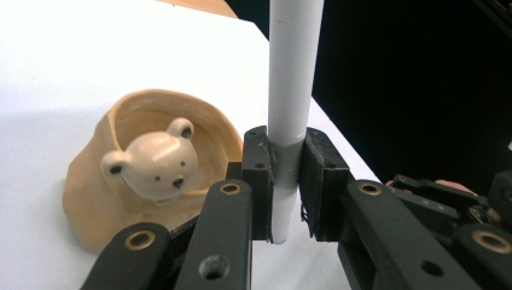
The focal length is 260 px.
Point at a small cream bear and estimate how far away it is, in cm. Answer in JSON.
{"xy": [153, 163], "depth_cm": 9.4}
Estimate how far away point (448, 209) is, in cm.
17.9
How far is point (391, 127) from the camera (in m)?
0.977
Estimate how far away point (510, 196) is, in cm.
16.5
